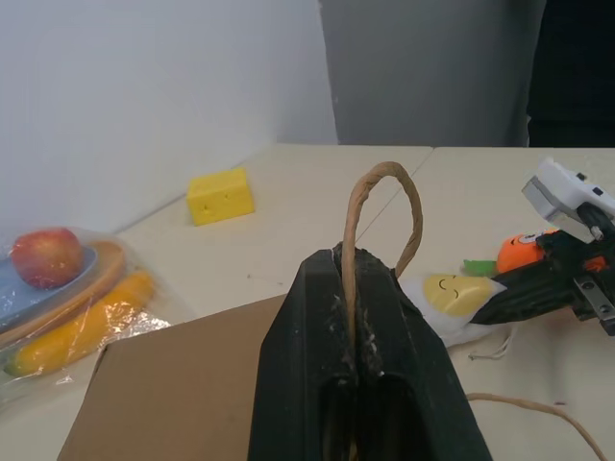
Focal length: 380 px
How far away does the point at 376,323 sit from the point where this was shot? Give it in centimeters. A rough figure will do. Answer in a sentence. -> In camera coordinates, the point at 376,323 has a depth of 6 centimeters.
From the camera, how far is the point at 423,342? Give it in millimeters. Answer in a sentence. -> The point at 423,342 sits 64 millimeters from the camera.
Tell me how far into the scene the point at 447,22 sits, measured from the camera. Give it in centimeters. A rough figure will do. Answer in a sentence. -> The depth of the point at 447,22 is 87 centimeters.
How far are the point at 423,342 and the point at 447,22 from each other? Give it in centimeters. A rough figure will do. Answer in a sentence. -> The real-world distance between the point at 423,342 and the point at 447,22 is approximately 100 centimeters.
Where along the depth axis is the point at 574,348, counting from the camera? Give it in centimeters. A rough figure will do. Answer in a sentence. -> Seen from the camera, the point at 574,348 lies at a depth of 28 centimeters.
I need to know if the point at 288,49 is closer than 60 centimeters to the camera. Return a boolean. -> False
